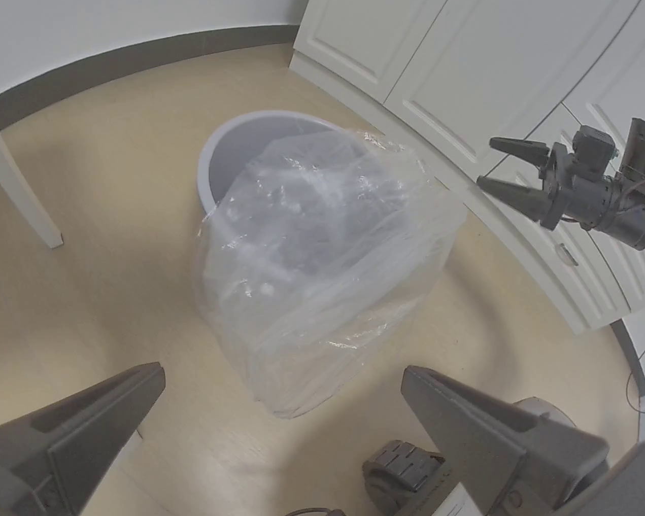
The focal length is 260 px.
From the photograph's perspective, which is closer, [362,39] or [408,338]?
[408,338]

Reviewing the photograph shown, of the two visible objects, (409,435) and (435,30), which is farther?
(435,30)

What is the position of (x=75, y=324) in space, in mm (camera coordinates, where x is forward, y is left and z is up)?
(278, 355, -107)

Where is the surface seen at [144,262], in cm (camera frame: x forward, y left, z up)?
(36.6, 28.6, -1.0)

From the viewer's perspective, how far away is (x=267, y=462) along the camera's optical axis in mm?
318

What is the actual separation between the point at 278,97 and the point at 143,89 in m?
0.409

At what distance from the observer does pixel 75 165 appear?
0.368 metres

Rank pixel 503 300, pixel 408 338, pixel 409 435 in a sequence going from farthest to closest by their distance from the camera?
pixel 503 300, pixel 408 338, pixel 409 435

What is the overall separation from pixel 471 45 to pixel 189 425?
1018 millimetres

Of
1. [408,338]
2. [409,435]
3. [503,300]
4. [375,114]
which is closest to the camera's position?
[409,435]

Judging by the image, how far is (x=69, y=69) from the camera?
363 millimetres

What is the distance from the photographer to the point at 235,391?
346 mm

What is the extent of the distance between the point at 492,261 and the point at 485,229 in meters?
0.134

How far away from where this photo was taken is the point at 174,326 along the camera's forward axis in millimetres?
348

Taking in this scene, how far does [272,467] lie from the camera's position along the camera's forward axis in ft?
1.041

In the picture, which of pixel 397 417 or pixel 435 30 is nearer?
pixel 397 417

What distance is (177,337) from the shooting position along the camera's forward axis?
34.4 centimetres

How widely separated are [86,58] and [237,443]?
2.975ft

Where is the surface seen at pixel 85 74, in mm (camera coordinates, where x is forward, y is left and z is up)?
(412, 604, 480)

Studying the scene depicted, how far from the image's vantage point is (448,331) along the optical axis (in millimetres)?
566

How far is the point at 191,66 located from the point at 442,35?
2.527 feet

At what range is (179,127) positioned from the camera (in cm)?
52.1

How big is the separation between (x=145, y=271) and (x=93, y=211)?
0.162 metres
